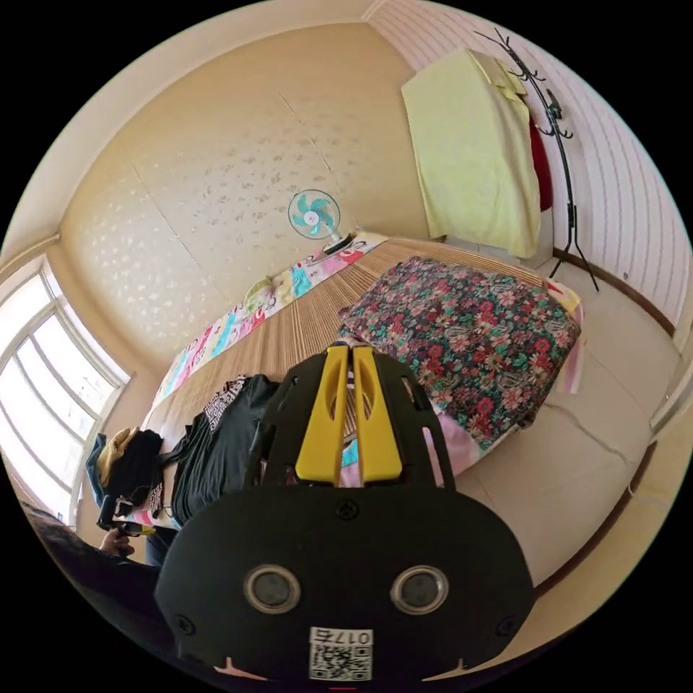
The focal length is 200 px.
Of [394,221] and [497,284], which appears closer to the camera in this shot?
[497,284]

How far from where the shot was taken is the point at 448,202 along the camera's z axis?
1418mm

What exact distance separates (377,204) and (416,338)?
1.872 m

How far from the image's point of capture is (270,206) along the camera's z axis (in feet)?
4.786

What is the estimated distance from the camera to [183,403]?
1.017 m

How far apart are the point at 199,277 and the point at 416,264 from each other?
2054mm

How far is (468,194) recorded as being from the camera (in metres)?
1.155

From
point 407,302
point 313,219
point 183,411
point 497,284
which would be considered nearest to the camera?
point 497,284

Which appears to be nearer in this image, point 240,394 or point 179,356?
point 240,394

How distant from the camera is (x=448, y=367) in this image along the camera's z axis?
346mm

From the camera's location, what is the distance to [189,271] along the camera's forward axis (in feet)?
5.207

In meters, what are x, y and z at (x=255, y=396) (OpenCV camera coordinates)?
(-0.303, 0.148, 0.636)

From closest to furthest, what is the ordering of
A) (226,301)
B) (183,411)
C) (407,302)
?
(407,302)
(183,411)
(226,301)

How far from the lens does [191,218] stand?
1.309 m

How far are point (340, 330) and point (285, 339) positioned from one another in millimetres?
322

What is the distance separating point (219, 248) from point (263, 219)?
0.507 meters

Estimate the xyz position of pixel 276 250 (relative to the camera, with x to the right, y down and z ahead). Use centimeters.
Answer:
(-65.6, -96.7, 170.8)

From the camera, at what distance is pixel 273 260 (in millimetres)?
1760

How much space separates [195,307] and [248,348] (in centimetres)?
144.4

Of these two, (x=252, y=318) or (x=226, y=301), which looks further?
(x=226, y=301)

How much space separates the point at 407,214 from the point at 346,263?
127.0 cm

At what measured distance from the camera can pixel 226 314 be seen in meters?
1.908

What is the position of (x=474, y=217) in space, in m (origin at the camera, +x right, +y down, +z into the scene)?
(1.102, -1.151, 1.278)
